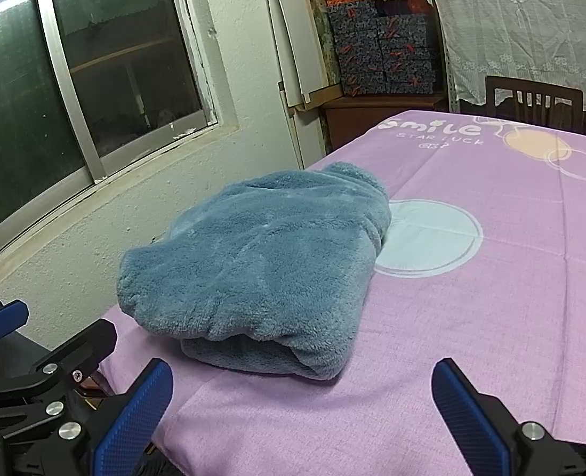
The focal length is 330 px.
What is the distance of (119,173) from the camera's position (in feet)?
3.612

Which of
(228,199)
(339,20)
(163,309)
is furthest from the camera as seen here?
(339,20)

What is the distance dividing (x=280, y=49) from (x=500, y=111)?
38.85 inches

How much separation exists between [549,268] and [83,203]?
124.8 cm

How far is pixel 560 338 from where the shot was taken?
7.43 inches

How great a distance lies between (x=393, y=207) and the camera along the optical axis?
415 millimetres

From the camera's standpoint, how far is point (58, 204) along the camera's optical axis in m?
0.981

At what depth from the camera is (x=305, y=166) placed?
5.547 feet

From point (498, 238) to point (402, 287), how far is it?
0.140 meters

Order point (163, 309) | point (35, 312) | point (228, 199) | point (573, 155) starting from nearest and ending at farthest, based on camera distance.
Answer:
point (163, 309) < point (228, 199) < point (573, 155) < point (35, 312)

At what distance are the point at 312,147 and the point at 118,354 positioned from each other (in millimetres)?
1556

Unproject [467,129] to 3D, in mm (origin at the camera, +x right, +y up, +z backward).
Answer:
(386, 254, -635)

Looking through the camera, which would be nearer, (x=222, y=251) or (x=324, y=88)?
(x=222, y=251)

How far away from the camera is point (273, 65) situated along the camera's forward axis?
1.382 m

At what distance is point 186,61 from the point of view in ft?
3.924

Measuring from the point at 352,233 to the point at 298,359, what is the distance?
0.332 feet

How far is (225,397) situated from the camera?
0.222m

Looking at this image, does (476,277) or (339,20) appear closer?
(476,277)

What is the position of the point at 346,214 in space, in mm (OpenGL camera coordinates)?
(43, 19, -261)

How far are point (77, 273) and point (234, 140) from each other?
82.3 centimetres

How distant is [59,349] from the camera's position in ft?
0.354

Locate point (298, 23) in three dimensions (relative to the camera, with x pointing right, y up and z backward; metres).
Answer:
(0.017, 1.042, -1.337)

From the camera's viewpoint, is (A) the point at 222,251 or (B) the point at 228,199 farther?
(B) the point at 228,199
